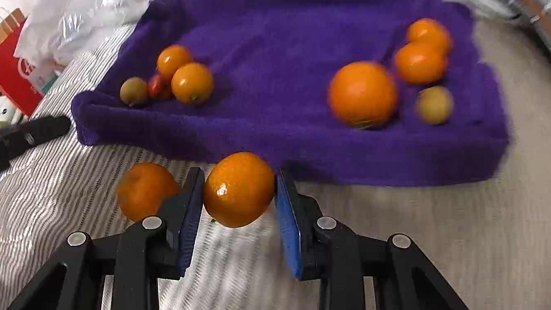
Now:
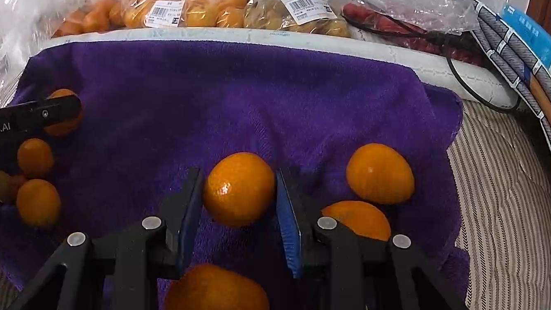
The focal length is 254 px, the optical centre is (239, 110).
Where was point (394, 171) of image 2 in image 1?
[434, 32]
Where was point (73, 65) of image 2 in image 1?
[185, 11]
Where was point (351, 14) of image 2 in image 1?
out of view
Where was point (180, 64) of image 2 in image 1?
out of view
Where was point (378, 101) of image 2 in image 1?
[416, 7]
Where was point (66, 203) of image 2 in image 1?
[216, 86]
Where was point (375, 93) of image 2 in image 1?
[413, 3]
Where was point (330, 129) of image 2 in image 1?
[391, 24]
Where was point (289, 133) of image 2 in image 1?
[368, 27]
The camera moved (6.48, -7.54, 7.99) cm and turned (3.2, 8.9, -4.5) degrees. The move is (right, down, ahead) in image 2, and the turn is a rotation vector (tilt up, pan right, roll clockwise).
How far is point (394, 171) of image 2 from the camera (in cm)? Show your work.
In image 1: (434, 32)
Lens distortion: too large to triangulate
Depth ≈ 10.8 cm
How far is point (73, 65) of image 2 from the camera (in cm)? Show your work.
In image 1: (185, 11)
Lens distortion: too large to triangulate
Depth ≈ 22.1 cm
